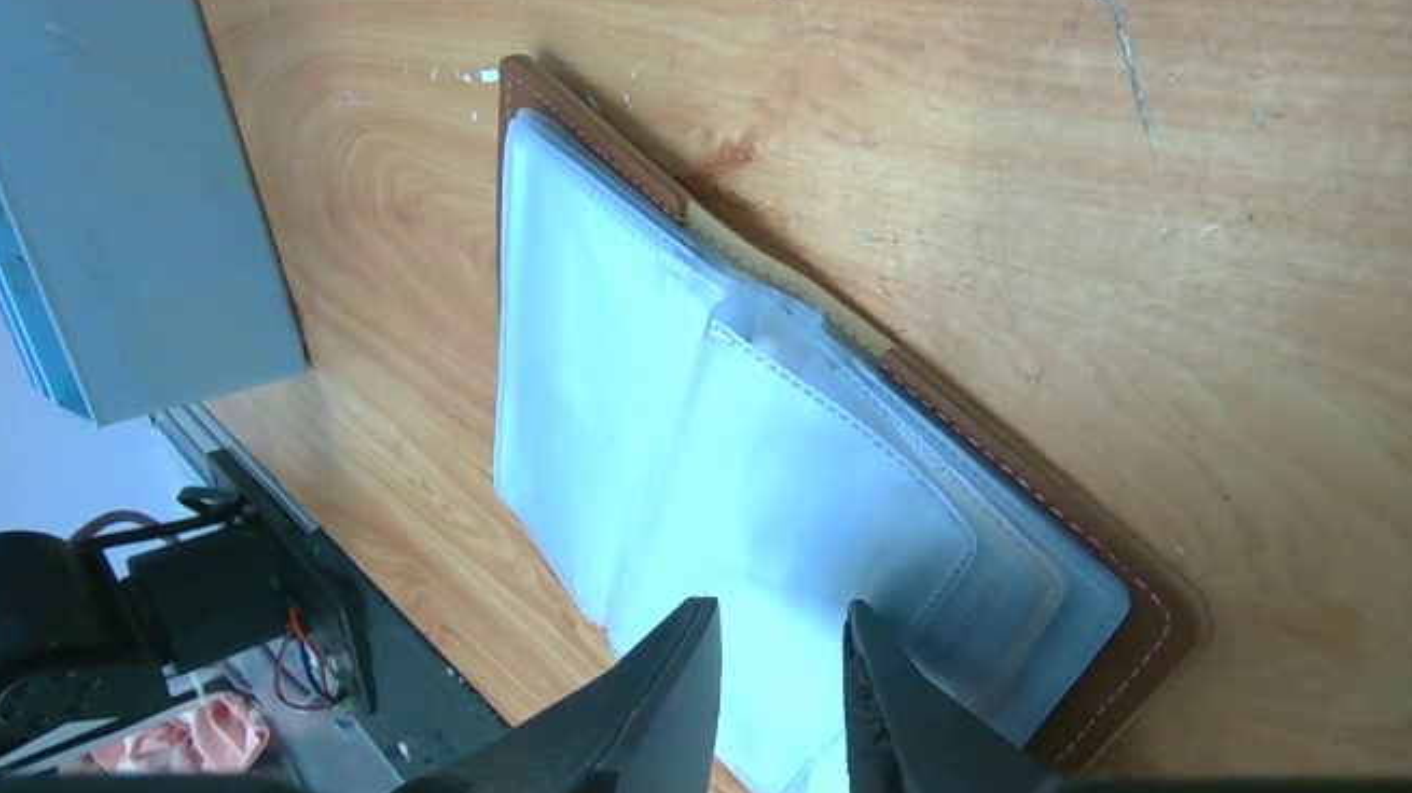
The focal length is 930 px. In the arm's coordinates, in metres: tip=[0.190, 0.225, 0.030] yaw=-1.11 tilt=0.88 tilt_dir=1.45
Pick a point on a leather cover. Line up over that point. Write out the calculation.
Leather cover: at (1160, 632)
Spot straight below the gripper: (812, 602)
Error right in the image ~ 0.056 m
Error up in the image ~ 0.018 m, after correcting for the viewing angle (in raw pixels, the point is below the landing spot)
Image right, in the arm's axes = (cos(yaw), sin(yaw)) = (cos(-1.11), sin(-1.11)) = (0.445, -0.896)
Image up, in the arm's axes = (-sin(yaw), cos(yaw)) = (0.896, 0.445)
Move = error right * image right + error up * image up = 0.056 * (0.445, -0.896) + 0.018 * (0.896, 0.445) = (0.041, -0.042) m
Target = tip + move = (0.190, 0.225) + (0.041, -0.042) = (0.231, 0.183) m
Length of the move = sqrt(0.041**2 + (-0.042)**2) = 0.059 m
Lined up to begin with (within 0.02 m)? 0.059 >= 0.02, so no
